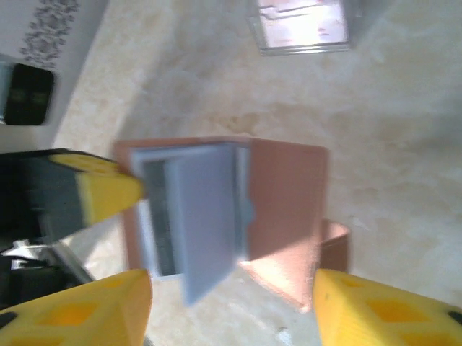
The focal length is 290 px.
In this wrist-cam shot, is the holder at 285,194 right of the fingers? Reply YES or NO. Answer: YES
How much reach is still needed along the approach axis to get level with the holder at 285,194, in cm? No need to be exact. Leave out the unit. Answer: 8
